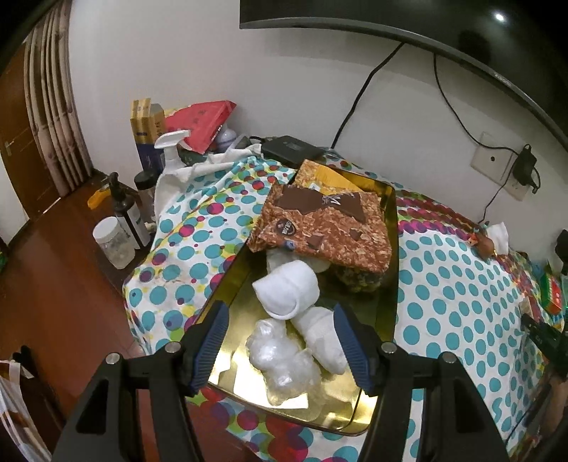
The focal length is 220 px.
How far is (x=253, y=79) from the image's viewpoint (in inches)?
16.82

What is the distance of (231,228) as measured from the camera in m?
0.306

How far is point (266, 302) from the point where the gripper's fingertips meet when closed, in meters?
0.049

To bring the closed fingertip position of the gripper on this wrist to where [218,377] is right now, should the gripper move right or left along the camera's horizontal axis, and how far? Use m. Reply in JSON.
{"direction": "left", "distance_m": 0.058}

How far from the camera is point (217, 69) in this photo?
0.439 m

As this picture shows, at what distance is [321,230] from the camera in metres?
0.198

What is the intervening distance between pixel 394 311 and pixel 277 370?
0.366 ft

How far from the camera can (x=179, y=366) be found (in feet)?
0.215

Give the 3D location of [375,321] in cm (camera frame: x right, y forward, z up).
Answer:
(10.5, 21.4, -8.4)

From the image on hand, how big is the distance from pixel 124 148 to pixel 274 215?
4.496ft

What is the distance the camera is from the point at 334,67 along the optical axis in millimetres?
331

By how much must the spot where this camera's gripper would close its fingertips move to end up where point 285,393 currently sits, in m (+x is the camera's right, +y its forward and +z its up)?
(0.004, 0.006, -0.077)

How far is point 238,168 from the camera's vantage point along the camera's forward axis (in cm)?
41.0

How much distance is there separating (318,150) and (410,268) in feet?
1.076

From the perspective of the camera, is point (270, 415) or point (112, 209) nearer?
point (270, 415)

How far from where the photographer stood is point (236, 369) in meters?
0.179

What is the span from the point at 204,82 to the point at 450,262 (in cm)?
74.8

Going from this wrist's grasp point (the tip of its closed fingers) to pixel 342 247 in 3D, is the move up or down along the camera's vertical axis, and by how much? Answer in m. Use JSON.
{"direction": "up", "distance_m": 0.033}

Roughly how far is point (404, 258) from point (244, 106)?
20.69 inches

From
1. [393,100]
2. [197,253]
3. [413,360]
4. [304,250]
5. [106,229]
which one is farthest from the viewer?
[106,229]

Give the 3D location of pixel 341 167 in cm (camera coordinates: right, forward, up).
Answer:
(13.4, 44.3, 17.0)

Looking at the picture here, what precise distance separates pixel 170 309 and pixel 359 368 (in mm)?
213

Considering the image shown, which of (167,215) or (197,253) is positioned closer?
(197,253)

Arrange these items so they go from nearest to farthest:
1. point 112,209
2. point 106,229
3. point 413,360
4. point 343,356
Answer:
1. point 413,360
2. point 343,356
3. point 106,229
4. point 112,209

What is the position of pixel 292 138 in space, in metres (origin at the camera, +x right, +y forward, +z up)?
(0.029, 0.481, 0.256)

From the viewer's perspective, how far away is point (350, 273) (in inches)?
8.49

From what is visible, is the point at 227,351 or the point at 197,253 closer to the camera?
the point at 227,351
